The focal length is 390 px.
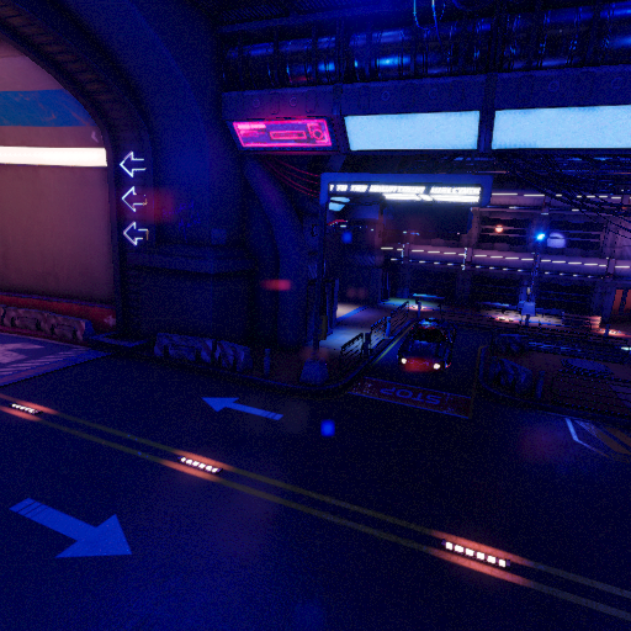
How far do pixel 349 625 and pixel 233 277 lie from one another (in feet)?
45.2

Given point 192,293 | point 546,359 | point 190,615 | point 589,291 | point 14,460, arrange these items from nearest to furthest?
1. point 190,615
2. point 14,460
3. point 192,293
4. point 546,359
5. point 589,291

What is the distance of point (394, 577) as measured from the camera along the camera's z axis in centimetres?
654

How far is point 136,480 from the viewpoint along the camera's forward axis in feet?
29.3

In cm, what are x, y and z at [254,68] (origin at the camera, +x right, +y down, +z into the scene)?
(-222, -924, 1502)

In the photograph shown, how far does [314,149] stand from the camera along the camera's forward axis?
15.5m

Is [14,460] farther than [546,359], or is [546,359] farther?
[546,359]

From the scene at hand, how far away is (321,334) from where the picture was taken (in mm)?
14124

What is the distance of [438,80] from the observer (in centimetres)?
1231

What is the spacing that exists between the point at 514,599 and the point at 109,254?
65.4 ft

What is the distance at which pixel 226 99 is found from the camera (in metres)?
15.5

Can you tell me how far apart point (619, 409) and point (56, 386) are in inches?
755

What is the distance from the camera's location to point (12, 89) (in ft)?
56.3

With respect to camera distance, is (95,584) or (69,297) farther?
(69,297)

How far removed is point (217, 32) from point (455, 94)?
921 centimetres

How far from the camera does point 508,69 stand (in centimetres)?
1195

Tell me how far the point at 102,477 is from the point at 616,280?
3290 cm

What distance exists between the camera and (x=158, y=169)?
54.9ft

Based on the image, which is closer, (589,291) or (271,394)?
(271,394)

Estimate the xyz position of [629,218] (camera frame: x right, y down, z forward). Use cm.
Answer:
(2250, -692, 2693)

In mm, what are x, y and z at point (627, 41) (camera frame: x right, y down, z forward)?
(8589, -7517, 10367)

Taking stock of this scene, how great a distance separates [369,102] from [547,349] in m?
16.2

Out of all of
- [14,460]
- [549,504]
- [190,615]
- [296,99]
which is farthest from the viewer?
[296,99]
